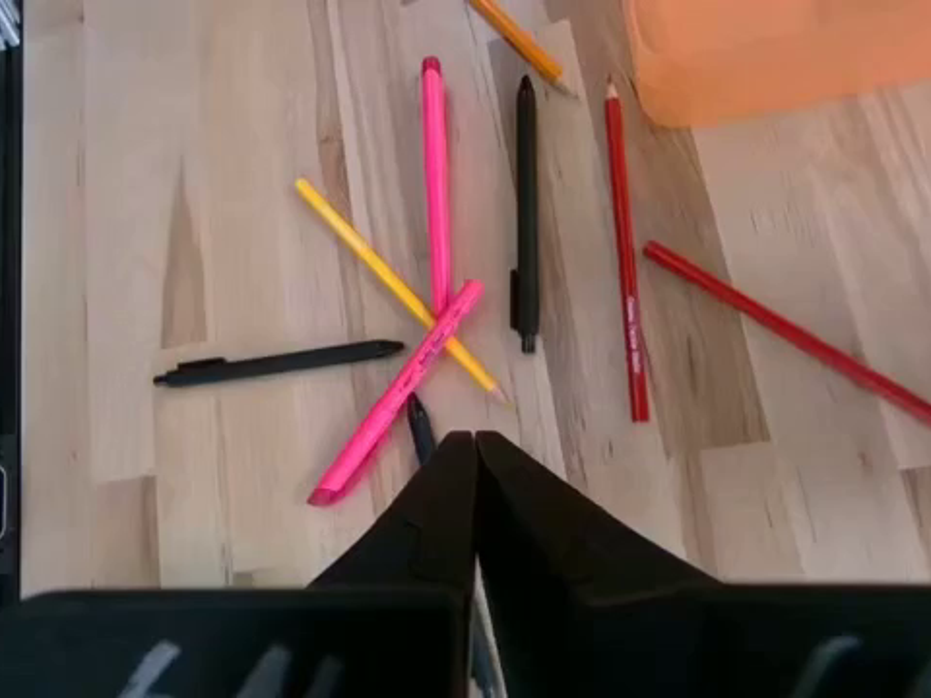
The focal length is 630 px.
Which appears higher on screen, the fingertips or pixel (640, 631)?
The fingertips
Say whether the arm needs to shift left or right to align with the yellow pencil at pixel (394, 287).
Left
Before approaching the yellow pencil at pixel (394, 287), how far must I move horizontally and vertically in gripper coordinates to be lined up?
Left 0.9 inches, down 1.2 inches
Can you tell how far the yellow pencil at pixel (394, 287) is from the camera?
12.9 inches
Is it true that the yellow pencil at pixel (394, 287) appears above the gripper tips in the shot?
Yes
